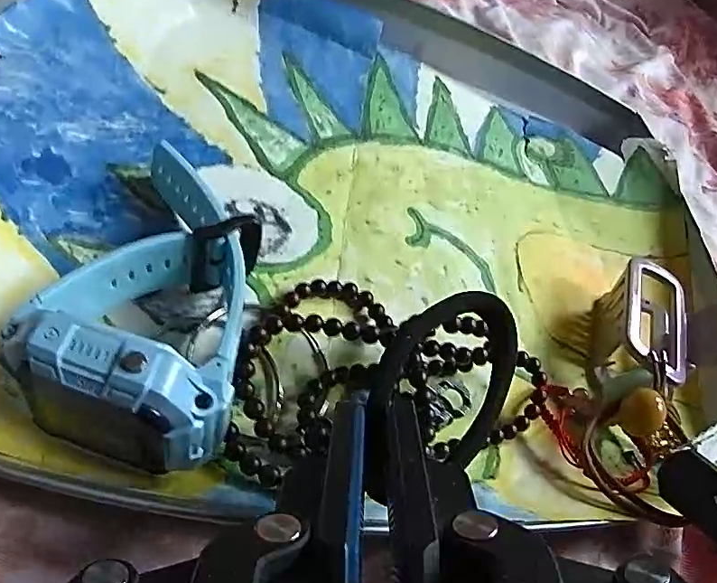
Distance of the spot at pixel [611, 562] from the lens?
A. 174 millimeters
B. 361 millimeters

A

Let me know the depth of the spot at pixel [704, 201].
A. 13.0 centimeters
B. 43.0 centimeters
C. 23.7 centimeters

B

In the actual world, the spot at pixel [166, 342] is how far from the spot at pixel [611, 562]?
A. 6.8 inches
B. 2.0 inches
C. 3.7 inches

A

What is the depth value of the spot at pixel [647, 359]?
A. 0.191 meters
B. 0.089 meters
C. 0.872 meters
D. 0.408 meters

A

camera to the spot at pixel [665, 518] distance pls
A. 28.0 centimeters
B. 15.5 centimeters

B

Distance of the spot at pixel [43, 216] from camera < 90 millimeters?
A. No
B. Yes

A

